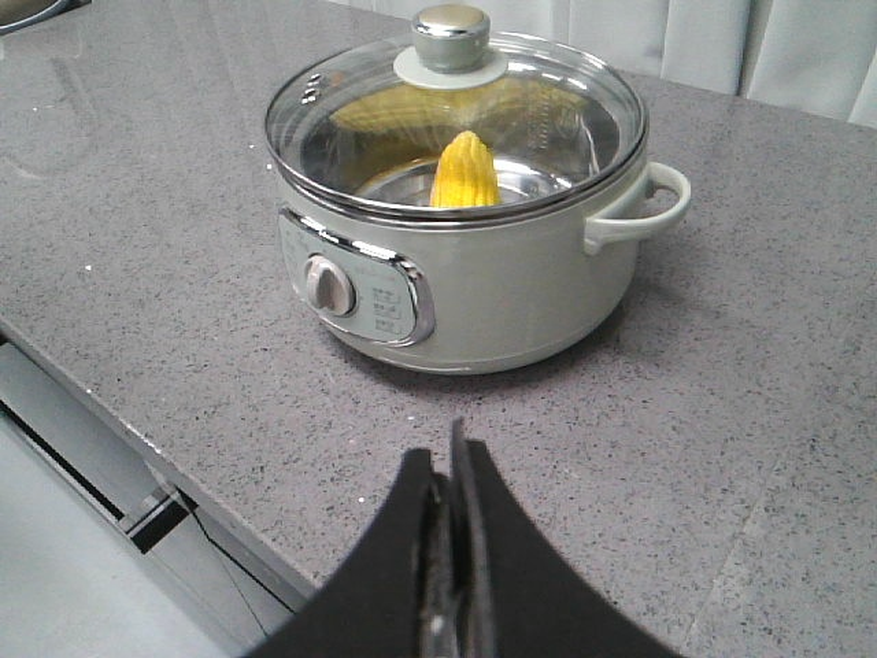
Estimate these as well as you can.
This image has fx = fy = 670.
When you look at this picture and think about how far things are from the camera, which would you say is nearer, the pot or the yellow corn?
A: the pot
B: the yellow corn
A
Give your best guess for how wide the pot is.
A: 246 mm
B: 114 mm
A
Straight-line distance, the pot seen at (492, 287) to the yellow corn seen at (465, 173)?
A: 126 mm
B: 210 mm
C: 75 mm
A
